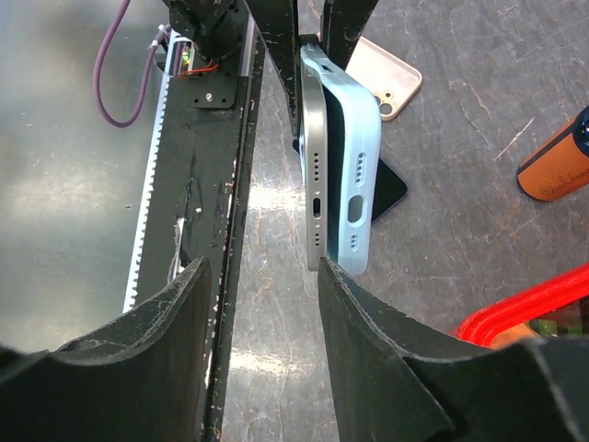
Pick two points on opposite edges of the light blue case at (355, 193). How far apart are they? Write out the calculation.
True span ≈ 8.0 cm
Edge pixels: (338, 67), (366, 267)
Span in pixels = √((366 - 338)² + (267 - 67)²) = 202 px
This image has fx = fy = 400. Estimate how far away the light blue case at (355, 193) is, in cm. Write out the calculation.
Depth = focal length × true span / span in pixels = 400 × 8.0 / 202 = 15.8 cm
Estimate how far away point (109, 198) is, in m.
0.551
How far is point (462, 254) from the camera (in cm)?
44.5
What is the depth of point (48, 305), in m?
0.538
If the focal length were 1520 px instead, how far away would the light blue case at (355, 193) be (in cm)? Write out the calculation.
Depth = focal length × true span / span in pixels = 1520 × 8.0 / 202 = 60.2 cm
